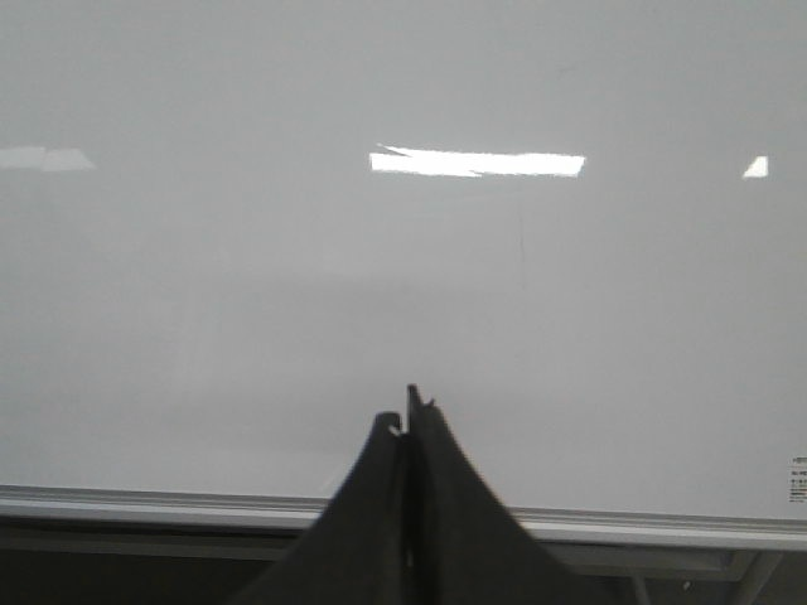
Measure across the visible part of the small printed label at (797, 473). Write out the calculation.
Actual size ≈ 2.9 cm
Edge pixels: (797, 456), (797, 502)
Size in the image = 502 - 456 = 46 px
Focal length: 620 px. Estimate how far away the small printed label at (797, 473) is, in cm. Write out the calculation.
Depth = focal length · actual size / size in the image = 620 · 2.9 / 46 = 39.1 cm
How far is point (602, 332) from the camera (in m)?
0.357
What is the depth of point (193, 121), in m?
0.342
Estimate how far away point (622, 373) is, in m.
0.363
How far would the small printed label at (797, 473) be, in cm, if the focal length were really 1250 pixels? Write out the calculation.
Depth = focal length · actual size / size in the image = 1250 · 2.9 / 46 = 78.8 cm
